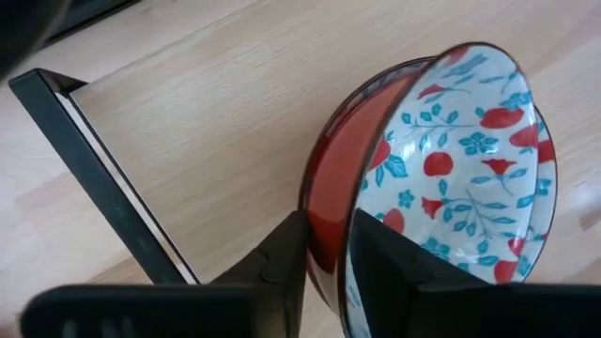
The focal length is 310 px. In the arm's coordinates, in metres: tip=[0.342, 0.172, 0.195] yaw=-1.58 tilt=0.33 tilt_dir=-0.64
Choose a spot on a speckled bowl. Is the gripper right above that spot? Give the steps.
Speckled bowl: pixel (451, 160)
Going straight down, the gripper lands at: (301, 199)
Error right in the image ≈ 0.056 m
Error up in the image ≈ 0.022 m
Image right, in the arm's axes = (cos(yaw), sin(yaw)) = (cos(-1.58), sin(-1.58)) = (-0.009, -1.000)
Image up, in the arm's axes = (-sin(yaw), cos(yaw)) = (1.000, -0.009)
Move = error right × image right + error up × image up = 0.056 × (-0.009, -1.000) + 0.022 × (1.000, -0.009) = (0.021, -0.056) m
New position = tip + move = (0.342, 0.172) + (0.021, -0.056) = (0.363, 0.116) m
Distance to move = √(0.021² + (-0.056)²) = 0.060 m
Lined up (within 0.02 m)? 0.060 ≥ 0.02, so no
